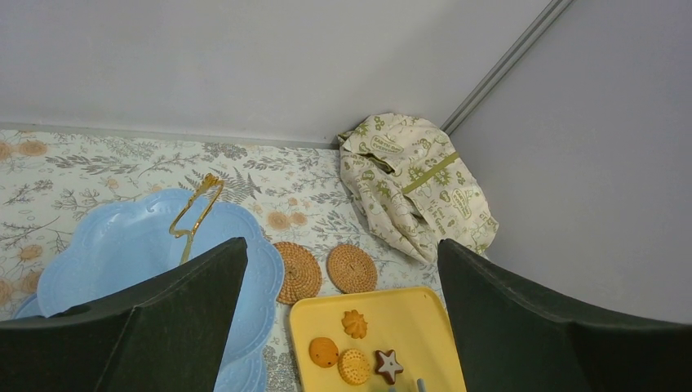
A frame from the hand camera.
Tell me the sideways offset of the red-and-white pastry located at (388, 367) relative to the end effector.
right 2.4 in
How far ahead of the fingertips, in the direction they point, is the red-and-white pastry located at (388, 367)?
2.4 in
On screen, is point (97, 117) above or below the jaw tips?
above
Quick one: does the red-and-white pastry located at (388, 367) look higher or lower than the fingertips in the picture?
lower
